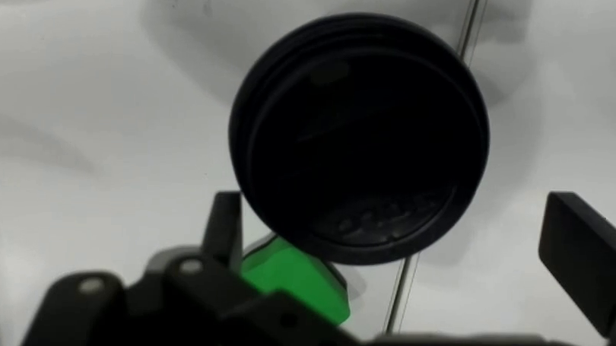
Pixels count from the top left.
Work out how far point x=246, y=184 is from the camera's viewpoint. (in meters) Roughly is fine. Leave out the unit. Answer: 0.17
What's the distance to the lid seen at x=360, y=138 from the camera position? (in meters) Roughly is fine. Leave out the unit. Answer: 0.16
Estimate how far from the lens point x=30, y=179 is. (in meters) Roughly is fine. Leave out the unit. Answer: 0.27
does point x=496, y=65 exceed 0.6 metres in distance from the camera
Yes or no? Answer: No
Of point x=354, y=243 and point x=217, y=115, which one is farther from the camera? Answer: point x=217, y=115
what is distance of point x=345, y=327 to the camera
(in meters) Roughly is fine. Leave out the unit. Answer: 0.32
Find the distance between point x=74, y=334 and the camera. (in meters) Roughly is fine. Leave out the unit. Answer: 0.09
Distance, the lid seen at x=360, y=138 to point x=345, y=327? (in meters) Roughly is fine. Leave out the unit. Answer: 0.19
